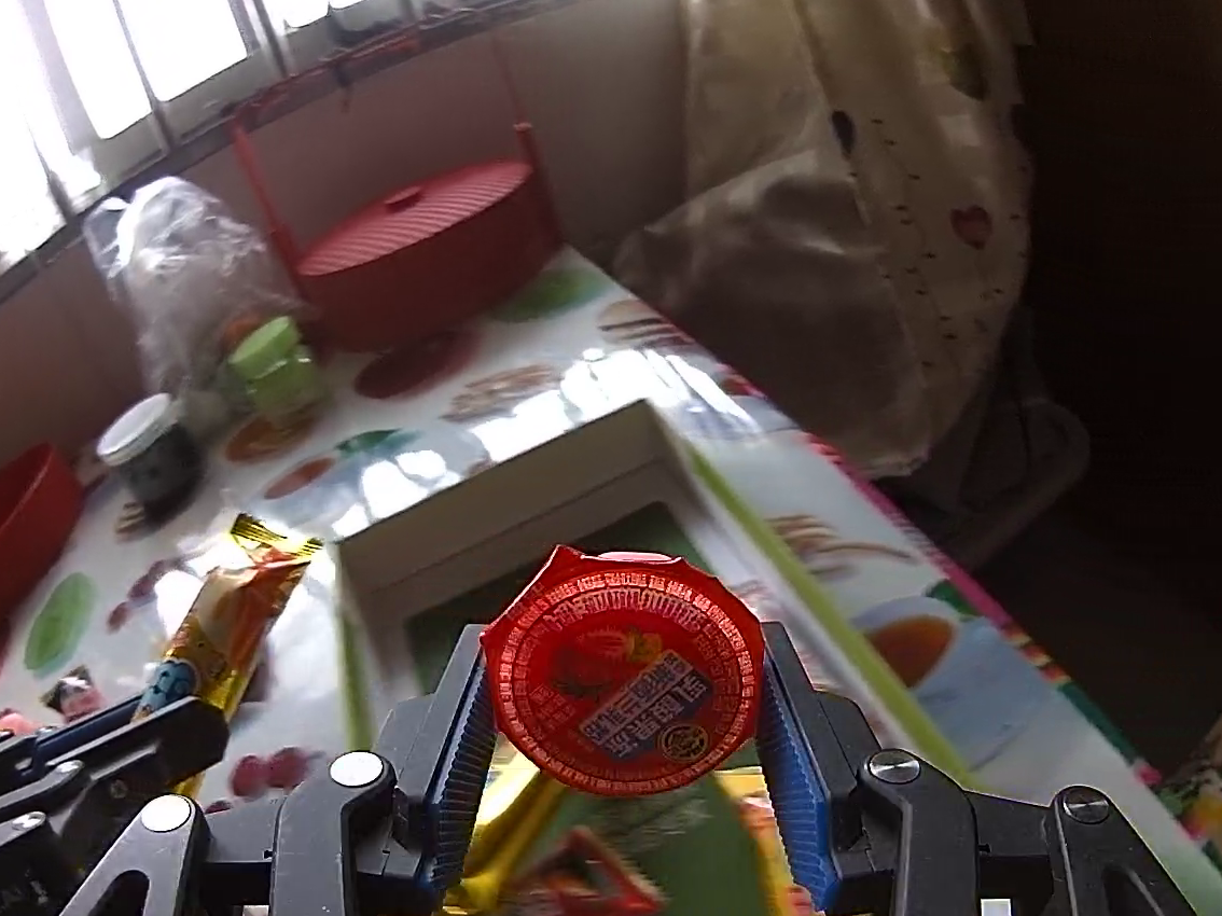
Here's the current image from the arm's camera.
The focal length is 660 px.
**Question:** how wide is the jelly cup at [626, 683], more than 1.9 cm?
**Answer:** Yes.

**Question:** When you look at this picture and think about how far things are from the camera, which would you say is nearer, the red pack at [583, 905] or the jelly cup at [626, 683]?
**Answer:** The jelly cup.

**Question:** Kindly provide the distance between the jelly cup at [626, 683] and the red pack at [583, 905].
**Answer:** Around 9.7 cm.

